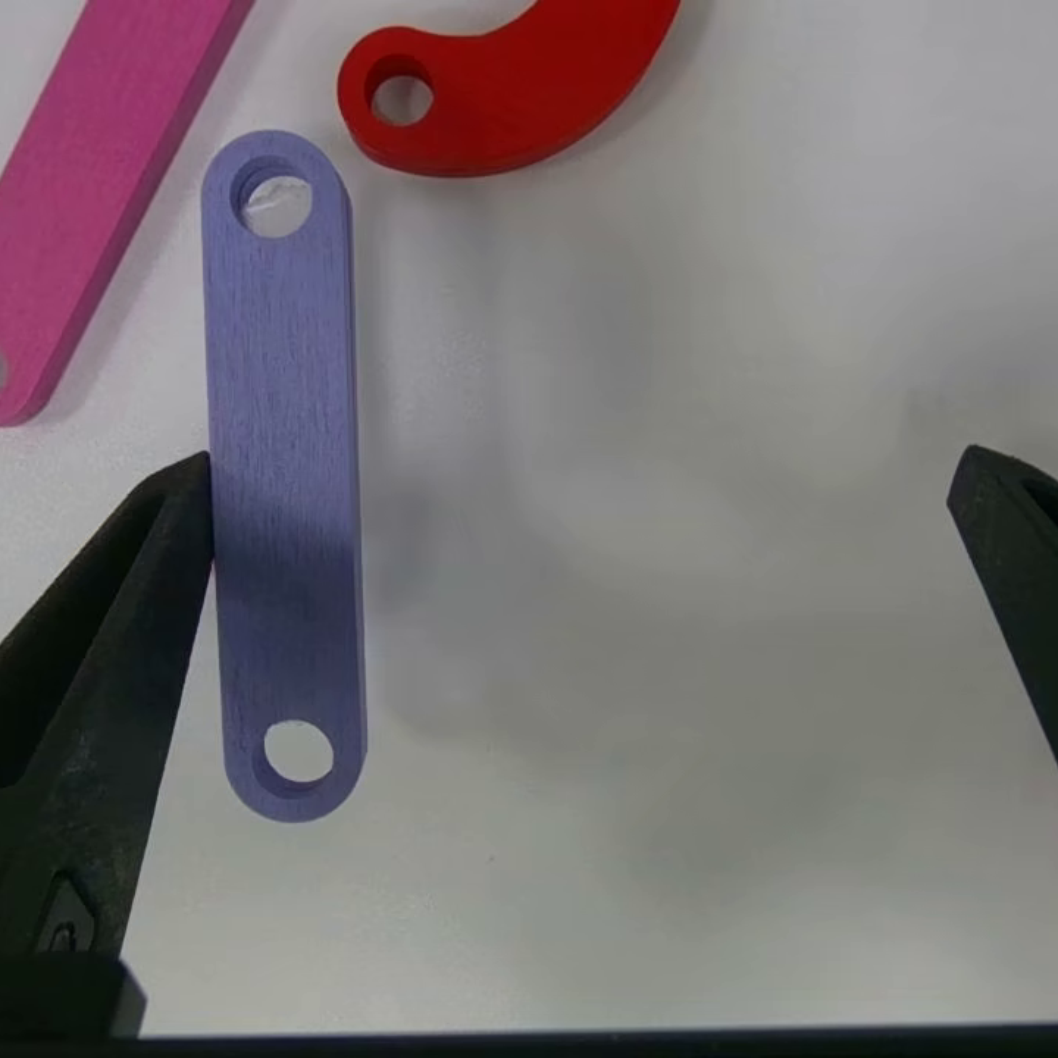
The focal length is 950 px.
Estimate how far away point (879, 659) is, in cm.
15.0
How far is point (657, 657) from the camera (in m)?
0.149
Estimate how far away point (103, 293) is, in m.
0.142
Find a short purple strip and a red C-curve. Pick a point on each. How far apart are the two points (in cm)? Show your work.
Short purple strip: at (282, 470), depth: about 12.0 cm
Red C-curve: at (510, 88), depth: about 13.7 cm
Gap across the image: about 6.3 cm
Depth gap = 13.7 - 12.0 = 1.7 cm
Straight-line distance = sqrt(gap across the image^2 + depth gap^2) = sqrt(6.3^2 + 1.7^2) = 6.5 cm
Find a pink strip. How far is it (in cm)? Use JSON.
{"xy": [84, 207], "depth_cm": 13.6}
